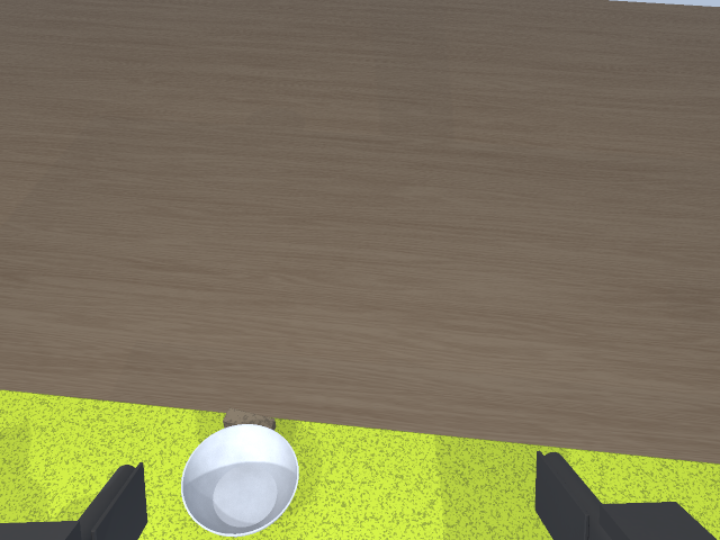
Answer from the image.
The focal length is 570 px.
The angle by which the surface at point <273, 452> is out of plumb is 30 degrees.
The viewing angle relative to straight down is 46 degrees.
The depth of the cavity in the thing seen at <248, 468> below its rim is 0.04 meters.
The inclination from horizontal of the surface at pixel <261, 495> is 0 degrees.
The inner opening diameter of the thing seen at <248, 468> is 0.10 meters.
